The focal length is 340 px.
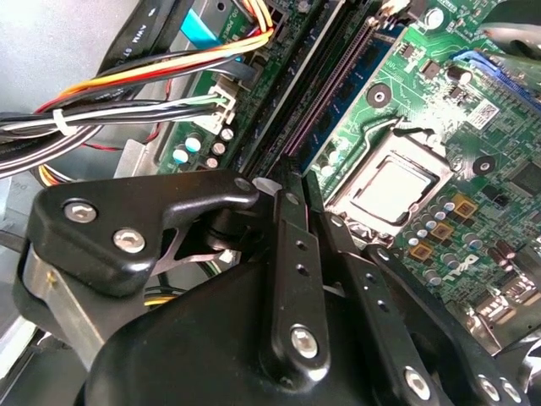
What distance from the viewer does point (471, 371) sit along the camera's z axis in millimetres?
81

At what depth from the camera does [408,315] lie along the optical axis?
4.03 inches

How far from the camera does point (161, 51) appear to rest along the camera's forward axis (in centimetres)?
11.2

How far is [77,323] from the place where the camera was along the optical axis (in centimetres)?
6.7

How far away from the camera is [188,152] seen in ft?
0.570

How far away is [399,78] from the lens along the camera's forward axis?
15.9 centimetres

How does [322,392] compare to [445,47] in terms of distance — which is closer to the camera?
[322,392]

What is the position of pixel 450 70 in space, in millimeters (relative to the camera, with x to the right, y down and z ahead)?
(85, -61, 155)

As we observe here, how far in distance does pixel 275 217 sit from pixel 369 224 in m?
0.101

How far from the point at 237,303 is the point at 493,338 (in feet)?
0.775

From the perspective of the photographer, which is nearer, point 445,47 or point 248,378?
point 248,378

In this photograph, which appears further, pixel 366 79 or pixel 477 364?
pixel 366 79

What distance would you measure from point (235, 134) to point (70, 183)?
0.095 meters

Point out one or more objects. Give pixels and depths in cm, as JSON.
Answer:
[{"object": "long strip", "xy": [329, 94], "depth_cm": 15.7}]

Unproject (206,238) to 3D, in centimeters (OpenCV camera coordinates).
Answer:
(-2.1, 1.3, 11.2)

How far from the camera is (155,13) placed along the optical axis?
0.100 meters

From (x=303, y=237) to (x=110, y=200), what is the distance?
0.054 m

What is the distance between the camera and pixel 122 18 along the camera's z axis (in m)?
0.160
